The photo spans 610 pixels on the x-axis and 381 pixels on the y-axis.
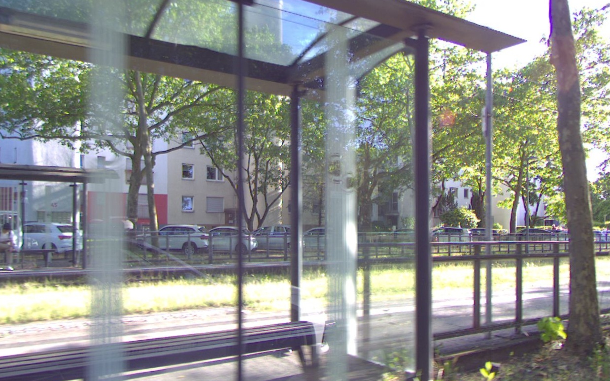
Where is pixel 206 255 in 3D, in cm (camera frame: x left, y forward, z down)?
(308, 1485, 195)

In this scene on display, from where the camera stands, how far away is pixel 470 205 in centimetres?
6838

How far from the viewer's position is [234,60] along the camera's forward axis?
238 cm

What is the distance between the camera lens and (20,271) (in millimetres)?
10316

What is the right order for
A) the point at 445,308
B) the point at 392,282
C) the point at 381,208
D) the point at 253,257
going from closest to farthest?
the point at 445,308 < the point at 392,282 < the point at 253,257 < the point at 381,208

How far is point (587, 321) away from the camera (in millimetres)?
4920

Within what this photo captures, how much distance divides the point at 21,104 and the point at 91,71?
20.3m

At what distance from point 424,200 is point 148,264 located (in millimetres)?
11334

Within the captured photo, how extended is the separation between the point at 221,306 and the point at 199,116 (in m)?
17.6

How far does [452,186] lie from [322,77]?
72489mm

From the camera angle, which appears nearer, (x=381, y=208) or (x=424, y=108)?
(x=424, y=108)

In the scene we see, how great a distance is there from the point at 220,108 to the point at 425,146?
1411mm

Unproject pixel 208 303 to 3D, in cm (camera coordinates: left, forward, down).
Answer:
(172, 844, 194)

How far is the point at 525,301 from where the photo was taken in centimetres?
753

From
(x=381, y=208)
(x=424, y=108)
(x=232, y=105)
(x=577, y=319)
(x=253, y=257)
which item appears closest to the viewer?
(x=232, y=105)

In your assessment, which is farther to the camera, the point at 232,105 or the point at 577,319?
the point at 577,319

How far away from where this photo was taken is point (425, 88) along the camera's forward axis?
3289 millimetres

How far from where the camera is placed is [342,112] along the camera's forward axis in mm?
3025

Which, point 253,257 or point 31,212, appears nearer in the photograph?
point 253,257

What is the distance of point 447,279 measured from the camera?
41.2 ft

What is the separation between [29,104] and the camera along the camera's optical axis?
20032 mm

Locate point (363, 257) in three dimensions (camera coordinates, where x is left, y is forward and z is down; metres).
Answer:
(-0.45, 3.86, 0.51)

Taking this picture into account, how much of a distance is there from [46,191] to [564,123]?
32.3m
